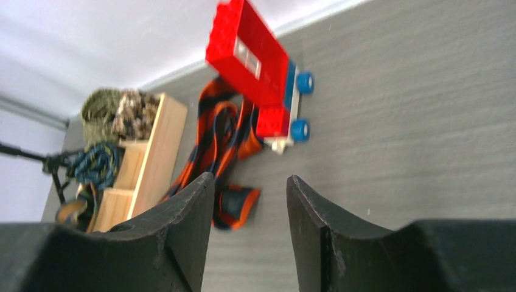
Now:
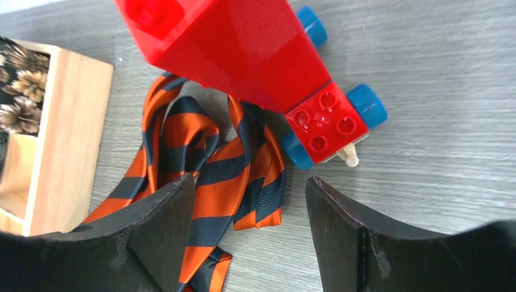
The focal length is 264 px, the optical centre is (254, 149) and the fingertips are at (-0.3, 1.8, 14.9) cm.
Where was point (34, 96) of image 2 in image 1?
[150, 118]
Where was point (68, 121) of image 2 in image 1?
[163, 135]
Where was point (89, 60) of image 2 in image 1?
[177, 102]
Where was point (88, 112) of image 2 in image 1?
[173, 132]
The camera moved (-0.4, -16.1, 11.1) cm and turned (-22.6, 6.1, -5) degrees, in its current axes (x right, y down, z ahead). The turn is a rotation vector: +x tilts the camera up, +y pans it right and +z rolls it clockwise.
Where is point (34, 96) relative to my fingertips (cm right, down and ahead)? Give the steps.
Same point in image 1: (150, 118)
Lens distortion: small
Corrected for the turn = (150, 118) rotated by (22.6, -6.1, 5) degrees = (106, -17)
Disparity in y = -17 - 96 = -113 px
Pixels from centre = -17 - 149 = -166 px
Depth = (focal length * move down - pixels from centre * move ahead) / disparity = (264 * (-16.1) - (-166) * 11.1) / (-113) = (-4250.4 - (-1842.6)) / (-113) = -2407.8 / (-113) = 21.3 cm
Right of the camera ≈ -18.0 cm
Down from the camera ≈ -4.3 cm
From the fingertips = (right, down, depth) - fingertips = (-18.0, -4.3, 21.3) - (-0.3, 1.8, 14.9) = (-17.7, -6.1, 6.4) cm
Between the fingers? no
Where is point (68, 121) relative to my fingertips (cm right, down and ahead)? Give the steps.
Same point in image 1: (163, 135)
Lens distortion: small
Corrected for the turn = (163, 135) rotated by (22.6, -6.1, 5) degrees = (124, 8)
Disparity in y = 8 - 121 = -113 px
Pixels from centre = 8 - 149 = -141 px
Depth = (focal length * move down - pixels from centre * move ahead) / disparity = (264 * (-16.1) - (-141) * 11.1) / (-113) = (-4250.4 - (-1565.1)) / (-113) = -2685.3 / (-113) = 23.8 cm
Right of the camera ≈ -17.0 cm
Down from the camera ≈ -2.5 cm
From the fingertips = (right, down, depth) - fingertips = (-17.0, -2.5, 23.8) - (-0.3, 1.8, 14.9) = (-16.7, -4.3, 8.9) cm
Between the fingers? no
